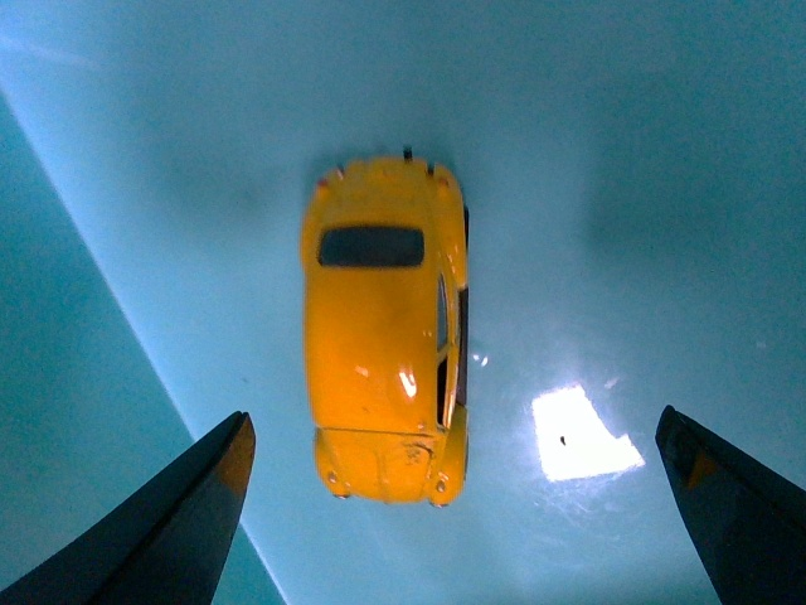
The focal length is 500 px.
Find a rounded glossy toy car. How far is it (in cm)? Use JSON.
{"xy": [384, 227], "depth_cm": 12.2}
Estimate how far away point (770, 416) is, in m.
0.151
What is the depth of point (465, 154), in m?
0.142
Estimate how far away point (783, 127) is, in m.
0.130
